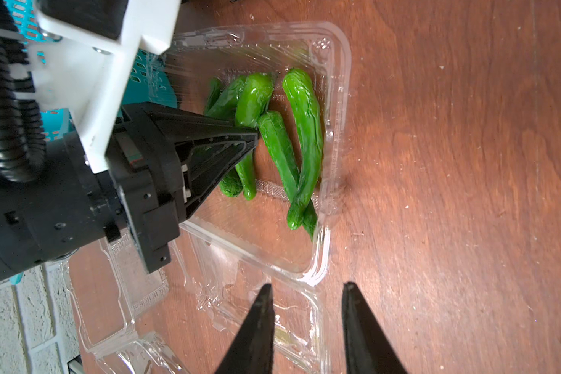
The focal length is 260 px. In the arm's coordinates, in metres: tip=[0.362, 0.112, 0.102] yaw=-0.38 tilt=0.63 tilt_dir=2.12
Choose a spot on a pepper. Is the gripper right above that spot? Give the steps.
Pepper: pixel (254, 98)
Where the gripper would land: (384, 224)
Error right in the image ≈ -0.099 m
Error up in the image ≈ 0.080 m
Image right, in the arm's axes = (cos(yaw), sin(yaw)) = (cos(-0.38), sin(-0.38)) = (0.929, -0.371)
Image up, in the arm's axes = (-sin(yaw), cos(yaw)) = (0.371, 0.929)
Move = error right * image right + error up * image up = -0.099 * (0.929, -0.371) + 0.080 * (0.371, 0.929) = (-0.062, 0.111) m
Goal = tip + move = (0.362, 0.112) + (-0.062, 0.111) = (0.300, 0.223) m
Length of the move = sqrt((-0.062)^2 + 0.111^2) = 0.127 m
Lined up (within 0.02 m)? 0.127 >= 0.02, so no
